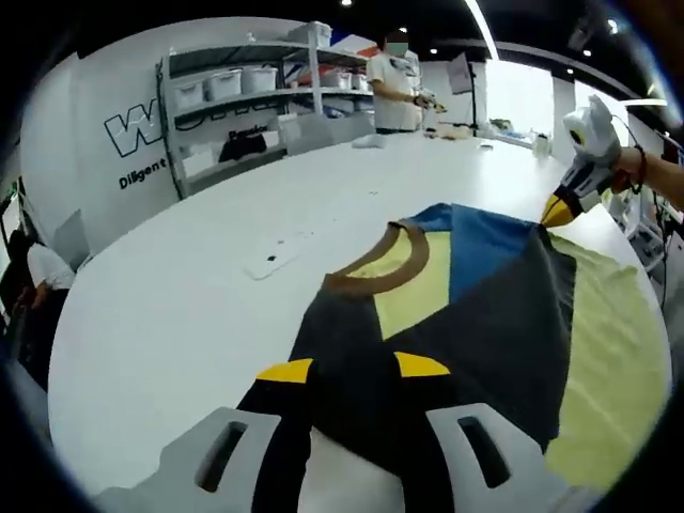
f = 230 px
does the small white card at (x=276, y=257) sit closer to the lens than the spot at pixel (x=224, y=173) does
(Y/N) Y
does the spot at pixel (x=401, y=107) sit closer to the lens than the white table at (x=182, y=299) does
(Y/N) N
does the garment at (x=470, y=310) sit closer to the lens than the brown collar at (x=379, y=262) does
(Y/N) Y
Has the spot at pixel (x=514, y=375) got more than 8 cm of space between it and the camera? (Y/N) Y
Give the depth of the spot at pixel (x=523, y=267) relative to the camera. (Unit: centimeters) 18.6
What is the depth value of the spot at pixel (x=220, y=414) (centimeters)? 5.3
